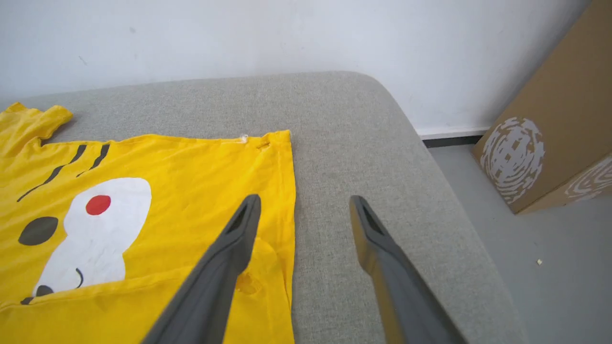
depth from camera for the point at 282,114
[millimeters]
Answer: About 334 mm.
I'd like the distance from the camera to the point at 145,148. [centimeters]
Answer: About 26.8 cm.
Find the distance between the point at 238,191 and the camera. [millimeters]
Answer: About 239 mm.
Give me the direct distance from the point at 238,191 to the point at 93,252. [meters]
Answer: About 0.133 m.
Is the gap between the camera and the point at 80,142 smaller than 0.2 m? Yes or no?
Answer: No.
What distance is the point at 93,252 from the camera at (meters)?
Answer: About 0.198 m.
